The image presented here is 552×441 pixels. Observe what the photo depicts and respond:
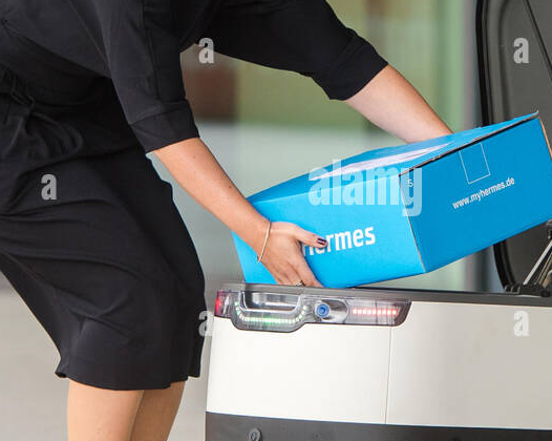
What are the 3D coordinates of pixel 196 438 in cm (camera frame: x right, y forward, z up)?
(-22, 637, -60)

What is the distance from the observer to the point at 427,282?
9.09 m

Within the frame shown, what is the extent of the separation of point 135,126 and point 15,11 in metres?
0.42

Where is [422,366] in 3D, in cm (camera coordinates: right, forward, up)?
(24, 384, -24)

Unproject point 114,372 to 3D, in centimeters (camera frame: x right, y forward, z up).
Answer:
(-29, 424, -28)

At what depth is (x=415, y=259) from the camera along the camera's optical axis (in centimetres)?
382

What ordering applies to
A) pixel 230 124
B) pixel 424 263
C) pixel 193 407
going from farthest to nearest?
1. pixel 230 124
2. pixel 193 407
3. pixel 424 263

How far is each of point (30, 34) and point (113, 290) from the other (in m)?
0.49

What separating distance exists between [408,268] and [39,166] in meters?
0.83

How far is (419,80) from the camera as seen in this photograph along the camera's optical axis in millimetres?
8958

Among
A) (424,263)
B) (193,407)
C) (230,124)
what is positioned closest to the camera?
(424,263)

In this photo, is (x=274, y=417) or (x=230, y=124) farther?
(x=230, y=124)

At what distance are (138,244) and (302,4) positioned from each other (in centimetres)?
56

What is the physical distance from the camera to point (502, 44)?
451 centimetres

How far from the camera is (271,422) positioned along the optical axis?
395cm

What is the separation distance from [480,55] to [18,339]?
4429mm

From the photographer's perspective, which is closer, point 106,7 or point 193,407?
point 106,7

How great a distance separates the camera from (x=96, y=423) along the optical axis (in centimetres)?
428

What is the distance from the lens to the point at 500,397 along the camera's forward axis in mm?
3904

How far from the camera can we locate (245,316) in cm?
401

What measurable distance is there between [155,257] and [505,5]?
0.85 metres

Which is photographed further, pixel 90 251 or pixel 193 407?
pixel 193 407

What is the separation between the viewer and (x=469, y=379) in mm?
3873
